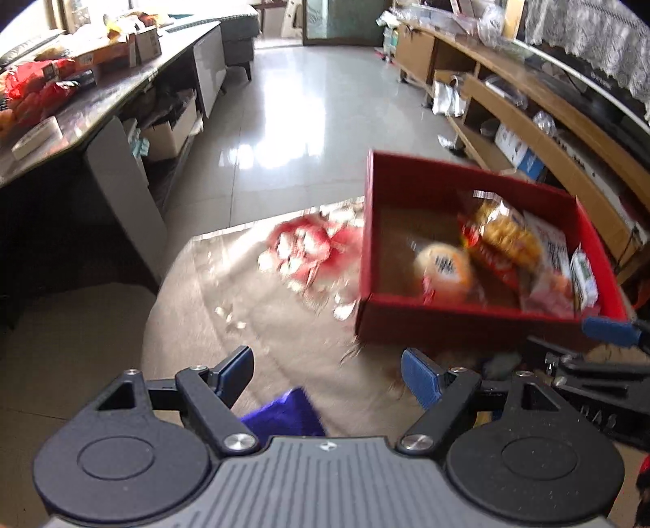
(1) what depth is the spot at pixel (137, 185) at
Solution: About 391mm.
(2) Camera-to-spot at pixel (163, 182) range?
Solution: Depth: 584mm.
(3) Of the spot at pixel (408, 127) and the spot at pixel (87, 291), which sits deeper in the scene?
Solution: The spot at pixel (408, 127) is further away.
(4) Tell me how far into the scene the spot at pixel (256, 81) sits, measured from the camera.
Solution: It's 1290mm away.
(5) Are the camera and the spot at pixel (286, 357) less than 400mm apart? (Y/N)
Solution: Y
